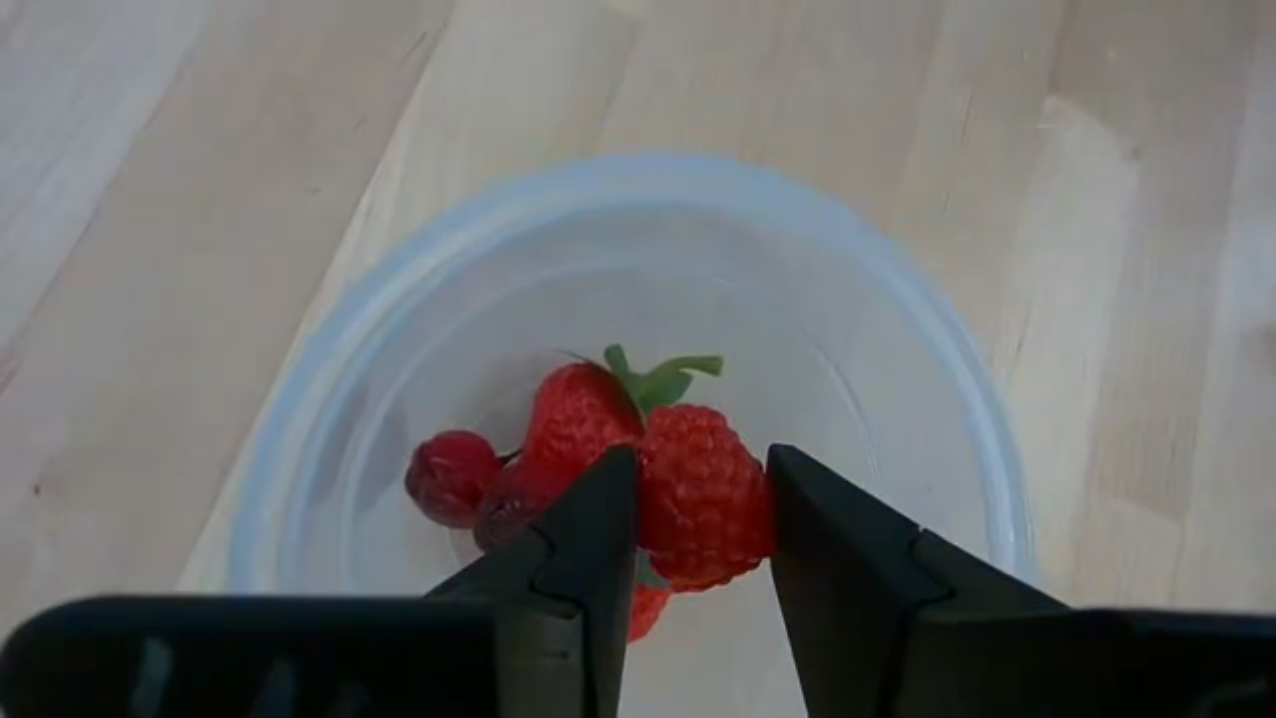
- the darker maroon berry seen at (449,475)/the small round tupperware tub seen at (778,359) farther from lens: the small round tupperware tub
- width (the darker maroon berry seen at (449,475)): 1.8 cm
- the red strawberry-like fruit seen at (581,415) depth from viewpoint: 12.8 cm
